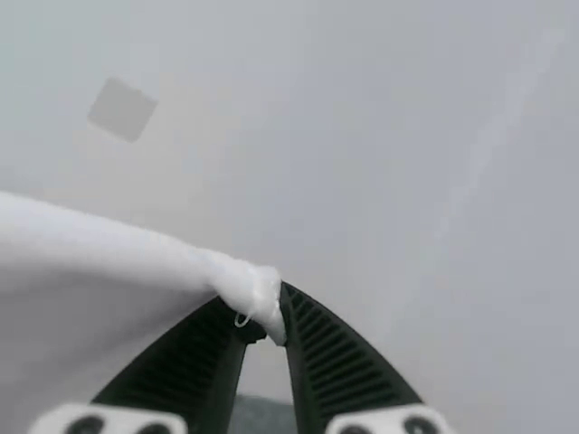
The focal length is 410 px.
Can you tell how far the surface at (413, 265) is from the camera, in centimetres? Maybe 67.7 cm.
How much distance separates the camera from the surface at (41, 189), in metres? Somewhere near 0.486 m.
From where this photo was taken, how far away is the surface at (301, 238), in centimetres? I'd say 60.4 cm.
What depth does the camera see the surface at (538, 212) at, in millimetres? Looks like 585 mm.
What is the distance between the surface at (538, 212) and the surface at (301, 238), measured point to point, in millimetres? approx 341 mm
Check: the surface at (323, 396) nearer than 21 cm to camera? Yes.
